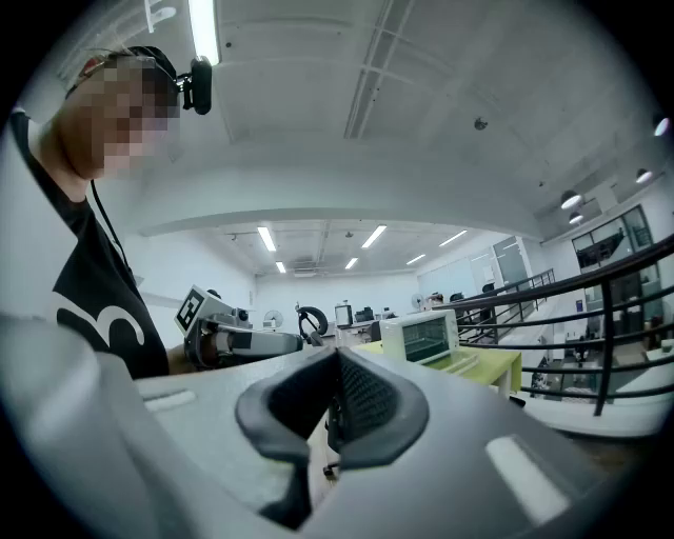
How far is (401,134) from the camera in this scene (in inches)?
80.74

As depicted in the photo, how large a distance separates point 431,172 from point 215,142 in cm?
321.4

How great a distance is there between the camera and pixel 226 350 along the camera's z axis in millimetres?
150

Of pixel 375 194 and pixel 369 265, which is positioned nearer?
pixel 375 194

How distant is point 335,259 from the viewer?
559.1cm

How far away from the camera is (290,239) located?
4.342 metres

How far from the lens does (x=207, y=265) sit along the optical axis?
9.556ft

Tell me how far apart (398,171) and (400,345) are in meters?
2.235

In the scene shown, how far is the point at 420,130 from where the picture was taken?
1.913 m

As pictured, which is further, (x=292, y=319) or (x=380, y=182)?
(x=292, y=319)

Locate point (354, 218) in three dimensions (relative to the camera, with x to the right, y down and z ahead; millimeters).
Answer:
(208, -603, 1867)

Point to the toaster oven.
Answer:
[421,338]

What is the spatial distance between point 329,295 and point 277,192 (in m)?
4.436

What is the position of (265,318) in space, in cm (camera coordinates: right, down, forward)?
(-251.2, 178.2, 516.8)

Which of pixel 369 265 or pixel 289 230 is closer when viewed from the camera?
pixel 289 230

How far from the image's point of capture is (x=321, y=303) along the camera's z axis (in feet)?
18.057

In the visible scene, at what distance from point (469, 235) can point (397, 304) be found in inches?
143.51

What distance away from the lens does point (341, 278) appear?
578.7cm
